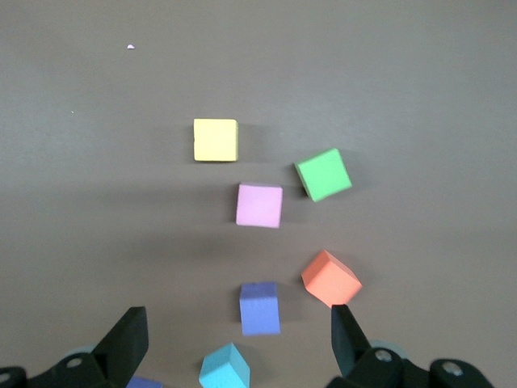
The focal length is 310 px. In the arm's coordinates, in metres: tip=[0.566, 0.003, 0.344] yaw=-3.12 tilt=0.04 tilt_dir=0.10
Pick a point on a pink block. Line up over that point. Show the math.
Pink block: at (259, 202)
Going straight down, the gripper lands at: (258, 212)
Error right in the picture ~ 0.001 m
Error up in the picture ~ 0.015 m
Picture right, in the arm's axes = (cos(yaw), sin(yaw)) = (cos(-3.12), sin(-3.12)) = (-1.000, -0.022)
Picture up, in the arm's axes = (-sin(yaw), cos(yaw)) = (0.022, -1.000)
Move = error right * picture right + error up * picture up = 0.001 * (-1.000, -0.022) + 0.015 * (0.022, -1.000) = (-0.001, -0.015) m
New position = tip + move = (0.566, 0.003) + (-0.001, -0.015) = (0.565, -0.012) m
Length of the move = sqrt((-0.001)**2 + (-0.015)**2) = 0.015 m
Lined up before moving (within 0.02 m)? 0.015 < 0.02, so yes
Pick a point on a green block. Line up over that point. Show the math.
Green block: at (321, 173)
Going straight down, the gripper lands at: (258, 212)
Error right in the picture ~ 0.091 m
Error up in the picture ~ 0.056 m
Picture right, in the arm's axes = (cos(yaw), sin(yaw)) = (cos(-3.12), sin(-3.12)) = (-1.000, -0.022)
Picture up, in the arm's axes = (-sin(yaw), cos(yaw)) = (0.022, -1.000)
Move = error right * picture right + error up * picture up = 0.091 * (-1.000, -0.022) + 0.056 * (0.022, -1.000) = (-0.090, -0.058) m
New position = tip + move = (0.566, 0.003) + (-0.090, -0.058) = (0.476, -0.055) m
Length of the move = sqrt((-0.090)**2 + (-0.058)**2) = 0.107 m
Lined up before moving (within 0.02 m)? 0.107 >= 0.02, so no
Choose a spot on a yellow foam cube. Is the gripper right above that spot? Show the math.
Yellow foam cube: at (216, 139)
Going straight down, the gripper lands at: (258, 212)
Error right in the picture ~ -0.058 m
Error up in the picture ~ 0.105 m
Picture right, in the arm's axes = (cos(yaw), sin(yaw)) = (cos(-3.12), sin(-3.12)) = (-1.000, -0.022)
Picture up, in the arm's axes = (-sin(yaw), cos(yaw)) = (0.022, -1.000)
Move = error right * picture right + error up * picture up = -0.058 * (-1.000, -0.022) + 0.105 * (0.022, -1.000) = (0.060, -0.104) m
New position = tip + move = (0.566, 0.003) + (0.060, -0.104) = (0.626, -0.101) m
Length of the move = sqrt(0.060**2 + (-0.104)**2) = 0.120 m
Lined up (within 0.02 m)? 0.120 >= 0.02, so no
